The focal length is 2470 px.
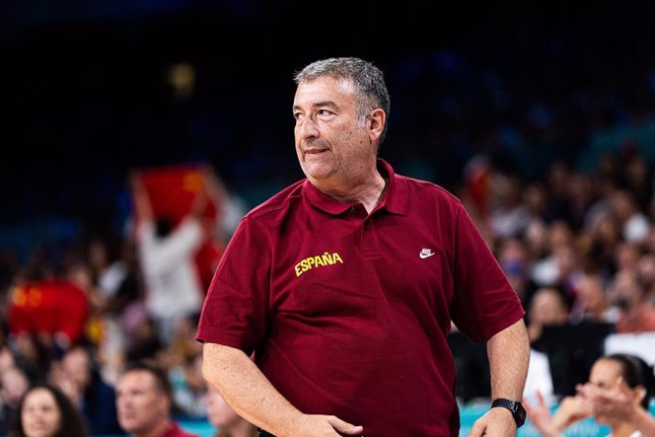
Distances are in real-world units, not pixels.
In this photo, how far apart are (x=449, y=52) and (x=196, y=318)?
986 centimetres

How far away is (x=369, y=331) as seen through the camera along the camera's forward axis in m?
6.57

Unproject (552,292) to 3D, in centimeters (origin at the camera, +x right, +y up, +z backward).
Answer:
(145, -48, -1588)

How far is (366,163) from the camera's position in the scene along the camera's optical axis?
22.7 feet

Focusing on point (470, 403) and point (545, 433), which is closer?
point (545, 433)

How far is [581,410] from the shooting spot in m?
10.6

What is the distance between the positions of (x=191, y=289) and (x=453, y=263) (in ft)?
52.4

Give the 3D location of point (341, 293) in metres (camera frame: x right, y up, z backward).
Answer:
(0.04, -0.20, -6.61)

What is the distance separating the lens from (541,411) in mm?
7824

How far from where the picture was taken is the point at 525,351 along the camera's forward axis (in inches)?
277

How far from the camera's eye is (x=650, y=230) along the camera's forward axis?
727 inches

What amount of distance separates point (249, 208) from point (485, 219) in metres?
7.71

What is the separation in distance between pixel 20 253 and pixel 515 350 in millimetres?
27160

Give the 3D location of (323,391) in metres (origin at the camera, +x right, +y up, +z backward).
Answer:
(-0.01, -0.46, -6.57)

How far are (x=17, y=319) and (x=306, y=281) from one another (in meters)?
16.5

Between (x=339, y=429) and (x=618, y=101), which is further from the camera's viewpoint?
(x=618, y=101)

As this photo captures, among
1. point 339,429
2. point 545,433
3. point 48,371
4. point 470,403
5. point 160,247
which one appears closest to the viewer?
point 339,429

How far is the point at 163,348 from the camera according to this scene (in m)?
20.4

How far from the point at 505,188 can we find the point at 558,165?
62cm

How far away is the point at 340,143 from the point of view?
6.75m

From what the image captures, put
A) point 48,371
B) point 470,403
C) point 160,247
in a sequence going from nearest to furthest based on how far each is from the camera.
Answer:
point 470,403 < point 48,371 < point 160,247

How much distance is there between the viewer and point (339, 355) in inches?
258
